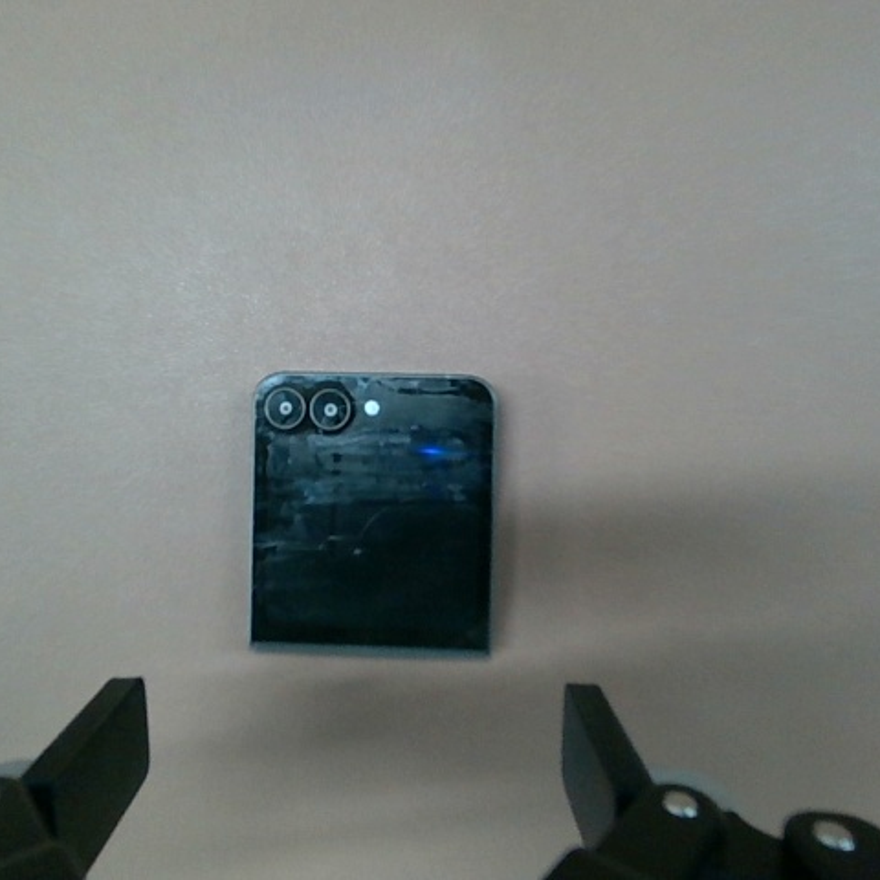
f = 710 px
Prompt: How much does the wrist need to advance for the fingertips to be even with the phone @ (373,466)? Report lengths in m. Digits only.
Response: 0.05

